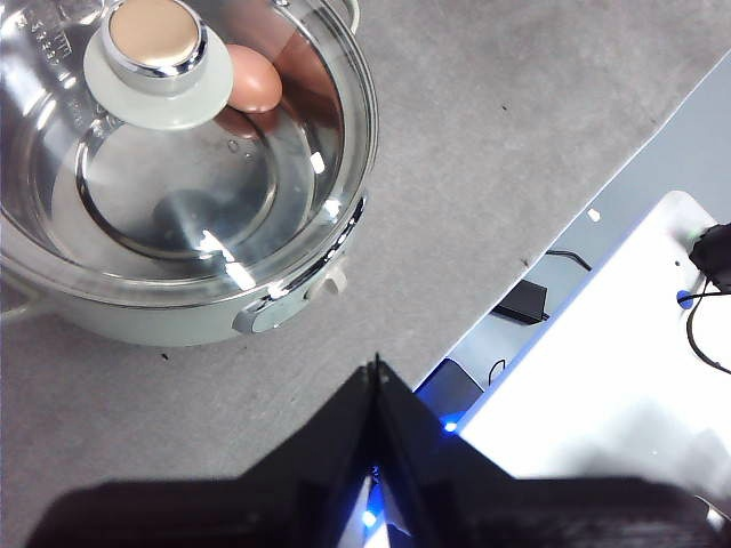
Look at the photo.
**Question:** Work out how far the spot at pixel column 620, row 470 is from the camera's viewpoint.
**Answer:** 45.7 centimetres

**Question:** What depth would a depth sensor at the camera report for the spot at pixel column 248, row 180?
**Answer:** 40.2 centimetres

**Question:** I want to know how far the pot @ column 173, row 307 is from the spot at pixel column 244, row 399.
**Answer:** 14.9 centimetres

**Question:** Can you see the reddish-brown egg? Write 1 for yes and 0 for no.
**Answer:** 1

